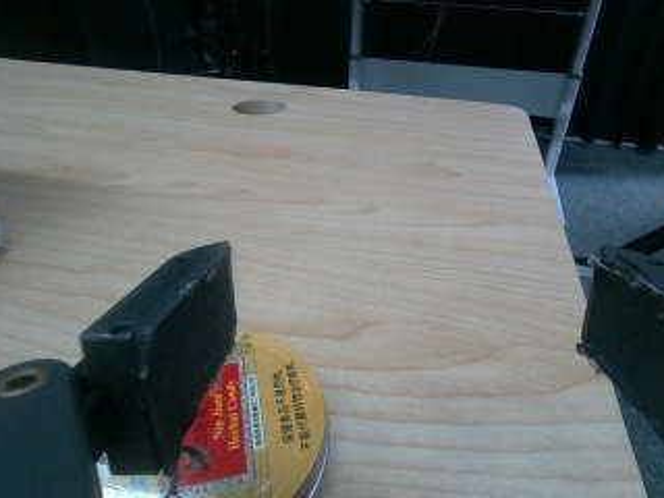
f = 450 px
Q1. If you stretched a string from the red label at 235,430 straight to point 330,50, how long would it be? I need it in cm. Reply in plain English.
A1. 206.5 centimetres or so.

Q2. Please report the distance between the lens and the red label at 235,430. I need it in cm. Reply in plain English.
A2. The red label at 235,430 sits about 12.0 centimetres away.

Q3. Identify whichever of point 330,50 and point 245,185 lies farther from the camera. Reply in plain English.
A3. That would be point 330,50.

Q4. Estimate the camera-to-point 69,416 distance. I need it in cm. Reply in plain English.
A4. Looks like 5.7 centimetres.

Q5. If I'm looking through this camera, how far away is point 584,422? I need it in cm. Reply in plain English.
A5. Depth: 14.6 centimetres.

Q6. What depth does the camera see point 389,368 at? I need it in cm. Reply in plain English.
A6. Point 389,368 sits about 16.7 centimetres away.

